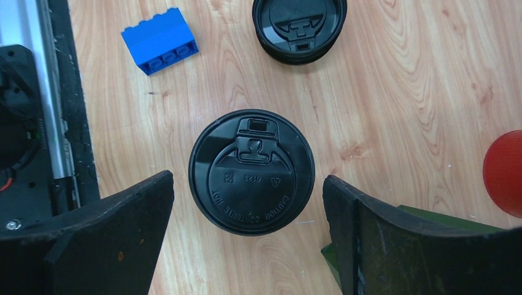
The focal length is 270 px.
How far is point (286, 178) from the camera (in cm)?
17.8
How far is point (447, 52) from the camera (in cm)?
31.9
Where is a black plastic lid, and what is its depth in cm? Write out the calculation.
Location: (252, 168)
Endpoints: (251, 109), (251, 235)
Size in the image = 235 - 109 = 126 px
Physical size ≈ 8.6 cm
Distance from the camera = focal length · physical size / size in the image = 270 · 8.6 / 126 = 18.4 cm
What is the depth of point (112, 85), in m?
0.291
